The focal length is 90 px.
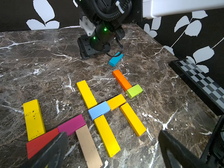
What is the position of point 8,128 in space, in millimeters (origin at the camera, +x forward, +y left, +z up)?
(216, 236, -95)

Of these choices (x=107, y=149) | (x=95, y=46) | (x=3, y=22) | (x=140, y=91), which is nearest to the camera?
(x=107, y=149)

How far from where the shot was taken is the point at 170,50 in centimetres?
66.9

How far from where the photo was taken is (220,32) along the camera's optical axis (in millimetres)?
462

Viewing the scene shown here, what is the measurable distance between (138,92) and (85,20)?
0.957ft

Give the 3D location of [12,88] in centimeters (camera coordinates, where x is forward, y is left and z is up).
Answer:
(26.3, 28.0, -1.3)

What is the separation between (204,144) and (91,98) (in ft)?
1.270

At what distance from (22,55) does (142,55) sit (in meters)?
0.521

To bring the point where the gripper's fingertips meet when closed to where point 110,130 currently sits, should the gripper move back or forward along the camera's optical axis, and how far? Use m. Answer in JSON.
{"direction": "forward", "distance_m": 0.156}

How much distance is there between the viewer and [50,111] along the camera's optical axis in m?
0.256

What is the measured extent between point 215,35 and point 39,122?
2.663 ft

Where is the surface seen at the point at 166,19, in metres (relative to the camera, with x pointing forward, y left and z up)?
(0.627, -0.373, 0.409)

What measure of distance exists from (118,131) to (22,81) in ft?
1.042

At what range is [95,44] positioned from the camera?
298 mm

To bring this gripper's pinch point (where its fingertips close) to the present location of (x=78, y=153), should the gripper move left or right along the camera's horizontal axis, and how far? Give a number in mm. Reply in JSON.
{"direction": "left", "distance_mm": 77}

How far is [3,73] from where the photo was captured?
28.0 centimetres

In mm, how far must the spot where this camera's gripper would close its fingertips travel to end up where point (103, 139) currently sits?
162

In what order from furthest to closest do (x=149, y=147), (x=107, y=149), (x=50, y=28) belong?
(x=50, y=28)
(x=149, y=147)
(x=107, y=149)

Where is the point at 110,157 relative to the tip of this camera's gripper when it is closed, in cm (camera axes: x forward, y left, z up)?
(13.5, 0.3, -11.9)

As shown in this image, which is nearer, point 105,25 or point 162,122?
point 105,25

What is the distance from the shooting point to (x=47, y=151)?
7.0 centimetres

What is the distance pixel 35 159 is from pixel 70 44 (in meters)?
0.442

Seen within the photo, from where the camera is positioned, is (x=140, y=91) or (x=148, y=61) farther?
(x=148, y=61)

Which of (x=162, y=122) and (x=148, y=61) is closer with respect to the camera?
(x=162, y=122)

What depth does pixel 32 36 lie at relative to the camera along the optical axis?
397 mm

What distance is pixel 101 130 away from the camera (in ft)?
0.810

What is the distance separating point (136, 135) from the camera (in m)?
0.274
